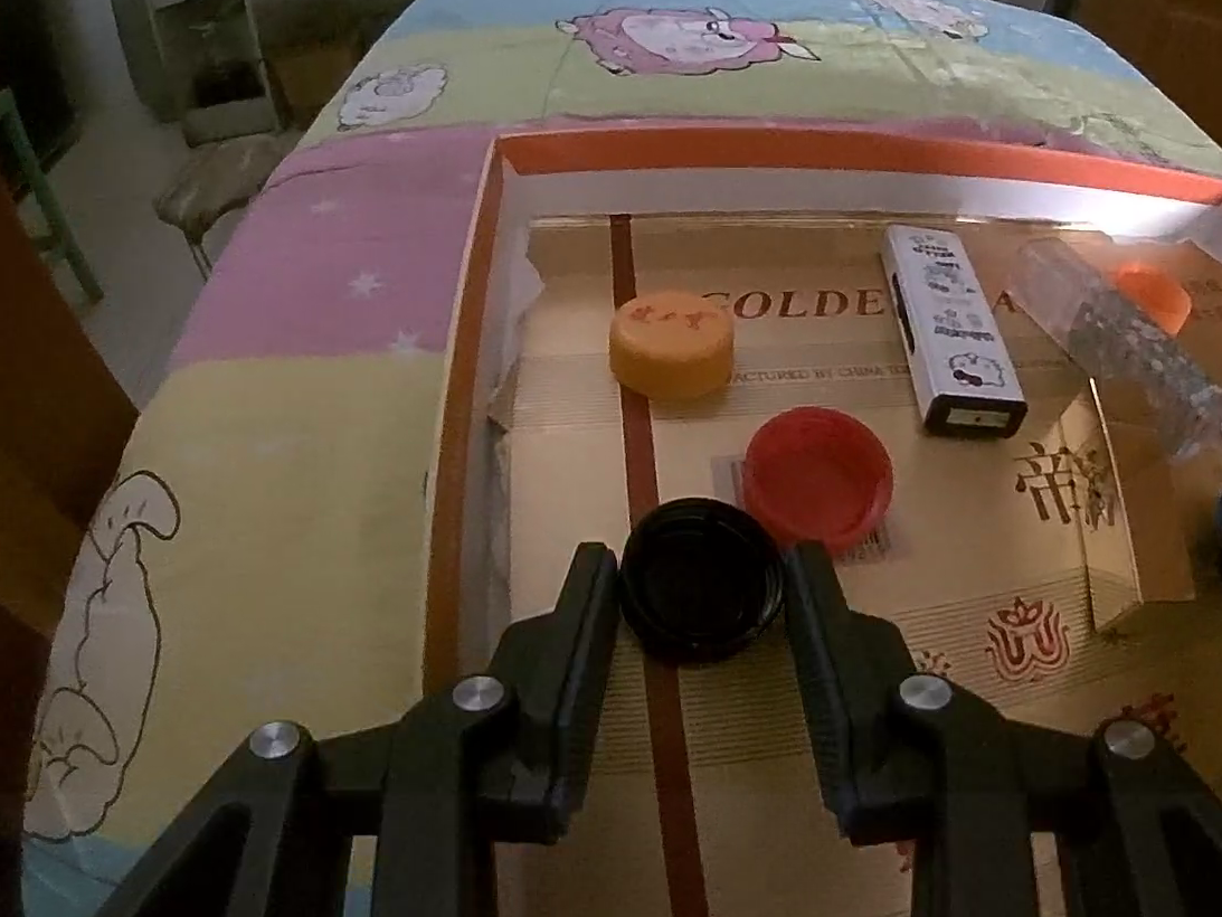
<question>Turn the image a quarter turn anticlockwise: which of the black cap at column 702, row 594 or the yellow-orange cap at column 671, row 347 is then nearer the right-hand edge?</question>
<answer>the black cap</answer>
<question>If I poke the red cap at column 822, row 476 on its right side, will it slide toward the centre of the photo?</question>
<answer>yes</answer>
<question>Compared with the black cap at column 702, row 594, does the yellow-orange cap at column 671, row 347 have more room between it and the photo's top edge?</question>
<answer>no</answer>
